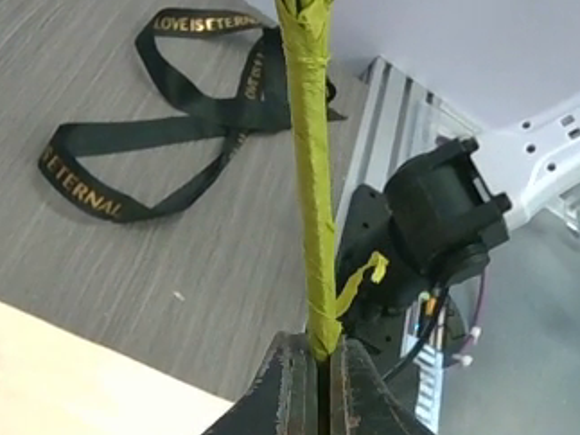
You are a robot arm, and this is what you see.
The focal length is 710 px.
i need the depth for the spot at column 94, row 232
I need it in cm. Round it.
=> About 48 cm
At what distance from the camera does the spot at column 568, row 171 appear? I need it in cm. Round it.
=> About 45 cm
Which would the camera see as farther away: the spot at column 273, row 169 or the spot at column 342, row 108?
=> The spot at column 342, row 108
Compare the spot at column 322, row 290 with the spot at column 521, row 407: which one is closer to the camera?
=> The spot at column 322, row 290
depth of the spot at column 465, row 324
I need it in cm. Round it.
=> About 62 cm
How far are the spot at column 273, row 169 and the spot at column 94, row 232 from each other? I need it in cm. Round it.
=> About 18 cm
